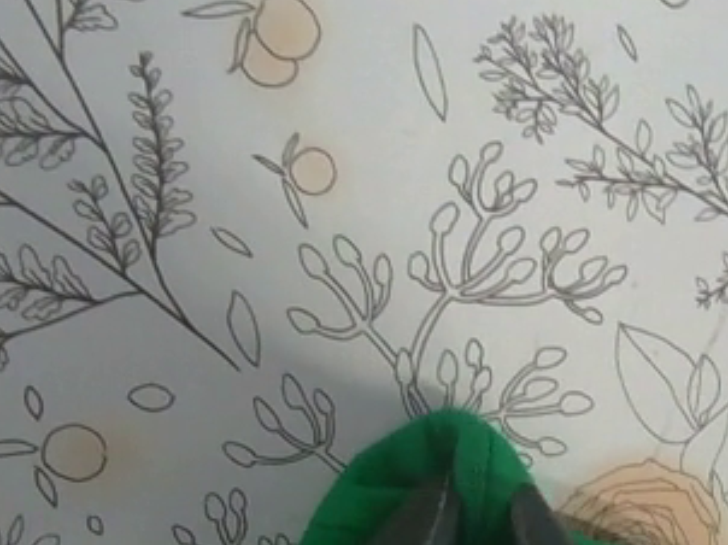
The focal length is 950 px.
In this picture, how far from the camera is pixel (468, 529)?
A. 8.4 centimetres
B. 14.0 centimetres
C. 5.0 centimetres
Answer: B.
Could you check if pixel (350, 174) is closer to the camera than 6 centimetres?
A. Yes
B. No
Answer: B.
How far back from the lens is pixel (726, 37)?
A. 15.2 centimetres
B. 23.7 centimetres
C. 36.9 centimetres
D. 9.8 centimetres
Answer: A.
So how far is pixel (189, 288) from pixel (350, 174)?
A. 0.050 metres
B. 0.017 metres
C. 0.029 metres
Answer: C.
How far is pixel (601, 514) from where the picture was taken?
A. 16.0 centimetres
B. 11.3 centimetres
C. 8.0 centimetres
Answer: A.
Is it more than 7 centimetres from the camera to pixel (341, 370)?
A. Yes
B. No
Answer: A.
